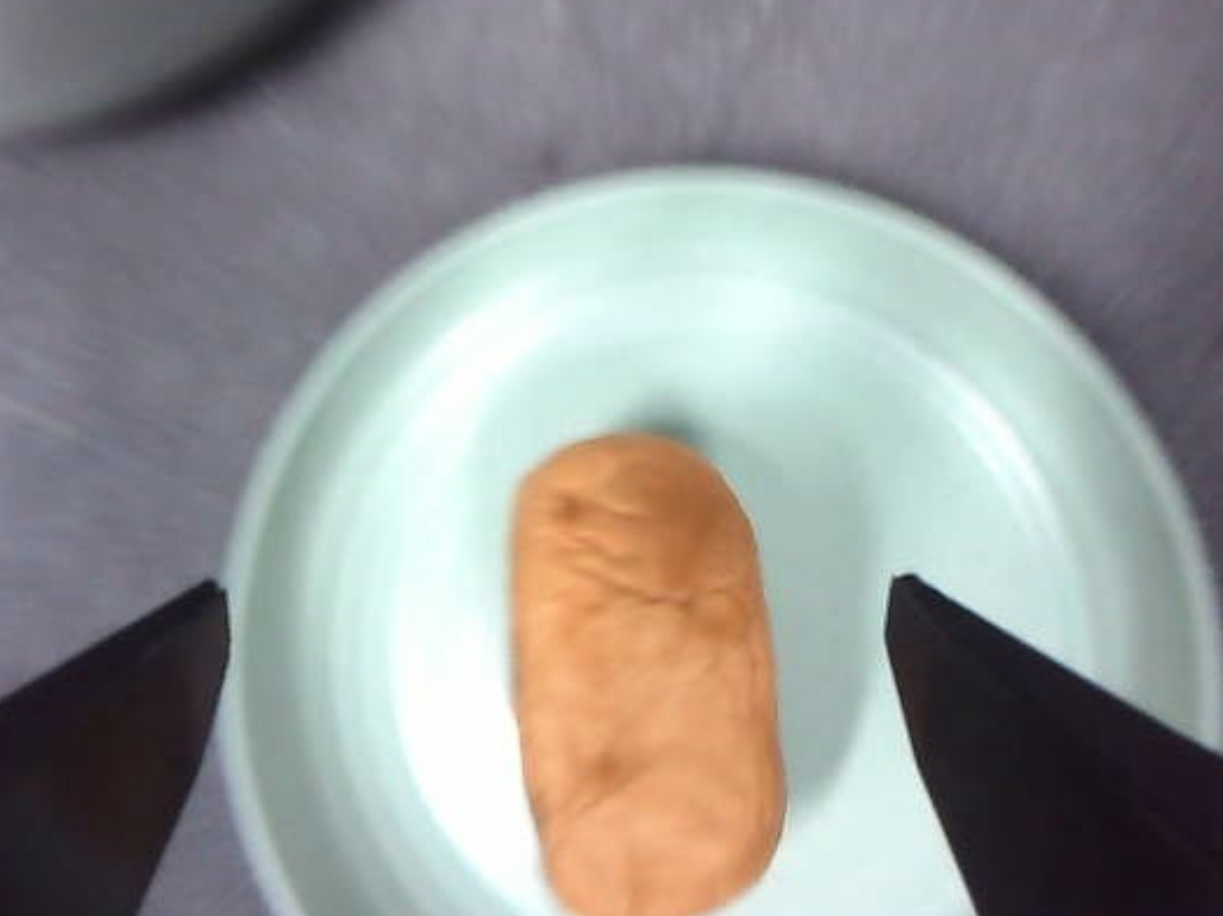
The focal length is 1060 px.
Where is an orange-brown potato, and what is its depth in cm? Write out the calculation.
Location: (643, 673)
Opposite edges: (512, 690), (773, 667)
Size in pixels = sqrt((773 - 512)^2 + (690 - 667)^2) = 262 px
Real size: about 4.8 cm
Depth = focal length * real size / size in pixels = 1060 * 4.8 / 262 = 19.4 cm
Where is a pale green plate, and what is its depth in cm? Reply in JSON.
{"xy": [961, 385], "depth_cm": 22.8}
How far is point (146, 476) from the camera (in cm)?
27.2
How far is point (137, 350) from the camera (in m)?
0.279
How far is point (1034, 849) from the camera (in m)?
0.094
